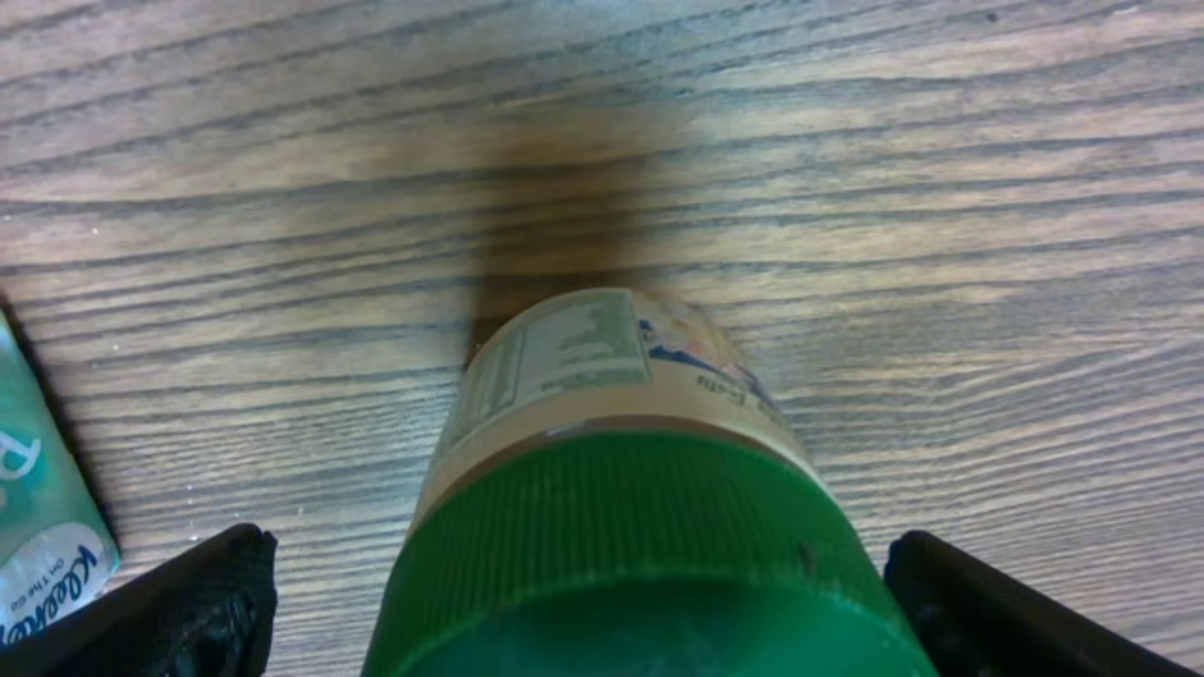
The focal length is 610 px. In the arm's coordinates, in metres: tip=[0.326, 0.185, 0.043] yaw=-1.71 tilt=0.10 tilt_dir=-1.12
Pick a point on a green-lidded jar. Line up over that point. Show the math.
Green-lidded jar: at (633, 546)
Spot straight below the gripper: (579, 410)
Error right in the picture ≈ 0.001 m
Error up in the picture ≈ 0.028 m (as if seen from straight overhead; perspective puts the point's pixel below the landing spot)
Picture right, in the arm's axes = (cos(yaw), sin(yaw)) = (cos(-1.71), sin(-1.71)) = (-0.139, -0.990)
Picture up, in the arm's axes = (-sin(yaw), cos(yaw)) = (0.990, -0.139)
Move = error right × picture right + error up × picture up = 0.001 × (-0.139, -0.990) + 0.028 × (0.990, -0.139) = (0.028, -0.005) m
New position = tip + move = (0.326, 0.185) + (0.028, -0.005) = (0.354, 0.180) m
Distance to move = √(0.028² + (-0.005)²) = 0.028 m
Already lined up (within 0.02 m)? 0.028 ≥ 0.02, so no
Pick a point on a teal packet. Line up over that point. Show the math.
Teal packet: at (61, 557)
Spot straight below the gripper: (579, 410)
Error right in the picture ≈ -0.111 m
Error up in the picture ≈ -0.024 m
Picture right, in the arm's axes = (cos(yaw), sin(yaw)) = (cos(-1.71), sin(-1.71)) = (-0.139, -0.990)
Picture up, in the arm's axes = (-sin(yaw), cos(yaw)) = (0.990, -0.139)
Move = error right × picture right + error up × picture up = -0.111 × (-0.139, -0.990) + (-0.024) × (0.990, -0.139) = (-0.008, 0.113) m
New position = tip + move = (0.326, 0.185) + (-0.008, 0.113) = (0.318, 0.298) m
Distance to move = √((-0.008)² + 0.113²) = 0.113 m
Already lined up (within 0.02 m)? 0.113 ≥ 0.02, so no
